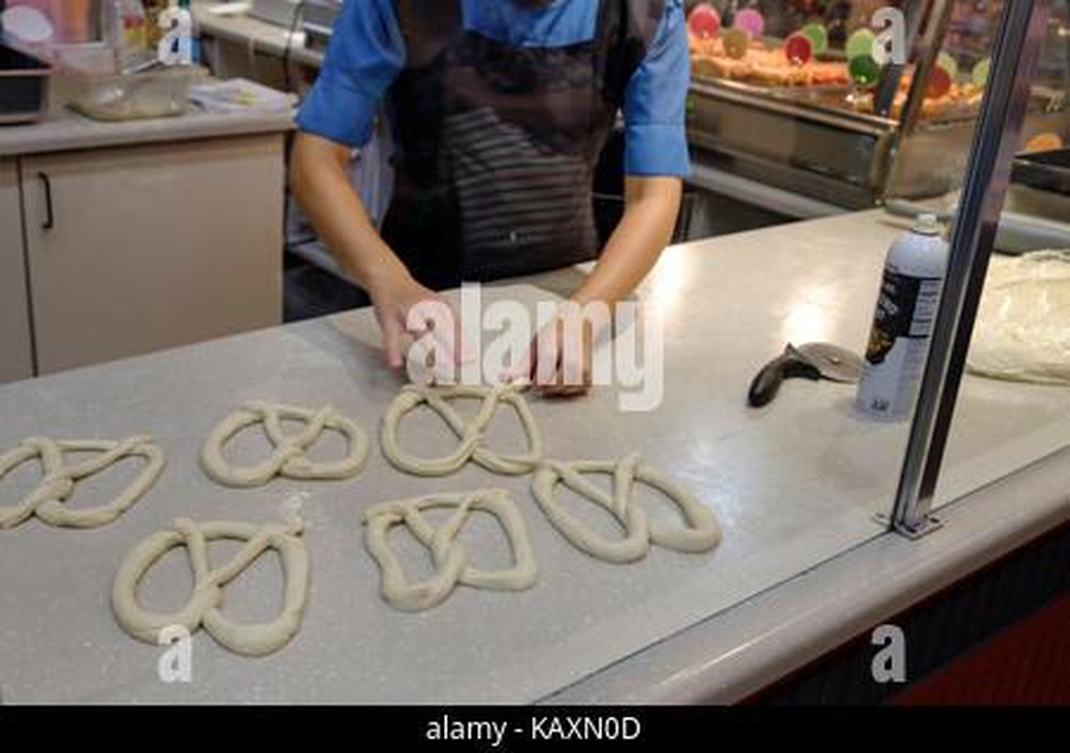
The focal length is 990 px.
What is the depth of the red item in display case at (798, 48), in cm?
237.3
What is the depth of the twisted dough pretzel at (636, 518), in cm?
93.7
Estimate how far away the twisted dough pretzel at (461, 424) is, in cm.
105.5
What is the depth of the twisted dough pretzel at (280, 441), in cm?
98.9
